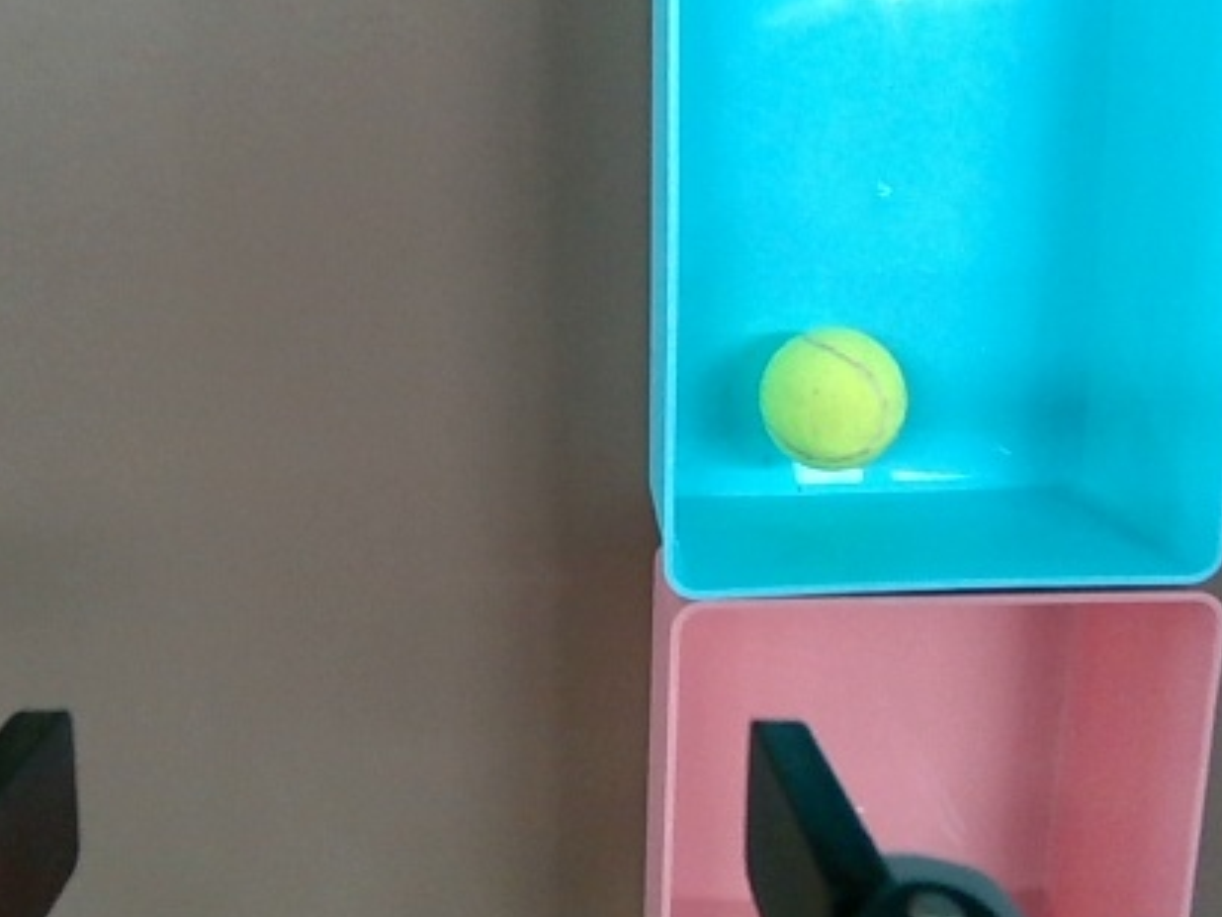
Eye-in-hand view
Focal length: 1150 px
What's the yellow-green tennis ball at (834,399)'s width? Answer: I'd estimate 6cm.
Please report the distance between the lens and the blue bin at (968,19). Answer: The camera is 54cm from the blue bin at (968,19).
